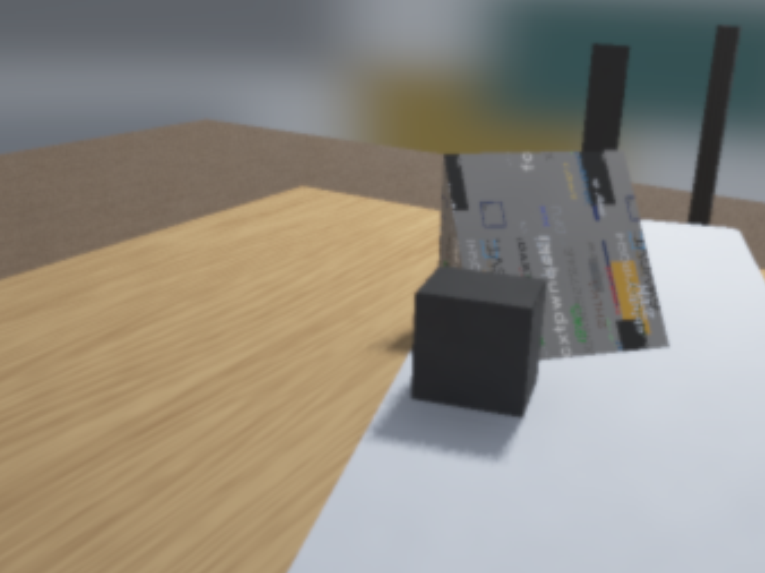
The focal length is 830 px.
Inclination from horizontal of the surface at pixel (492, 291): 1 degree
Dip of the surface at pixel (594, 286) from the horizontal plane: 52 degrees
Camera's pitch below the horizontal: 20 degrees
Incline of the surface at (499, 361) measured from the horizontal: 90 degrees
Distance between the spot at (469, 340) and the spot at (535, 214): 6.0 inches
